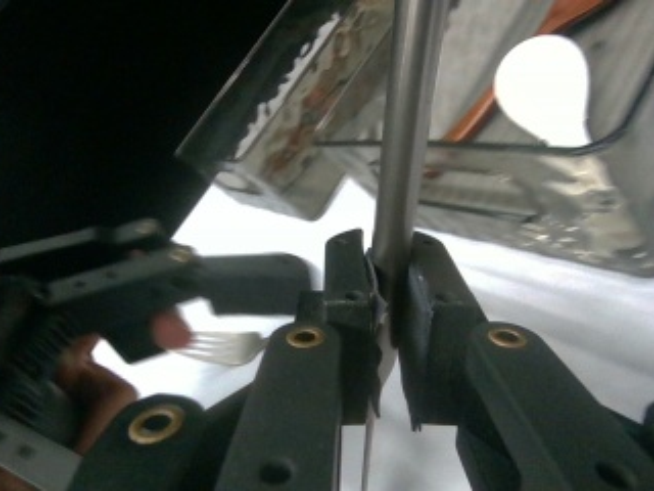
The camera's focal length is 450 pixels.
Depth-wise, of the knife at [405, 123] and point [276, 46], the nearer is the knife at [405, 123].
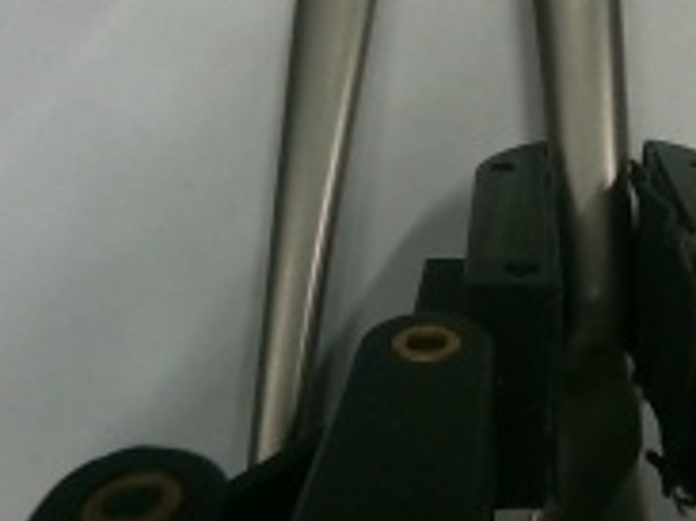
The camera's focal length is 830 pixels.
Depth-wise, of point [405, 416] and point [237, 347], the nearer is point [405, 416].
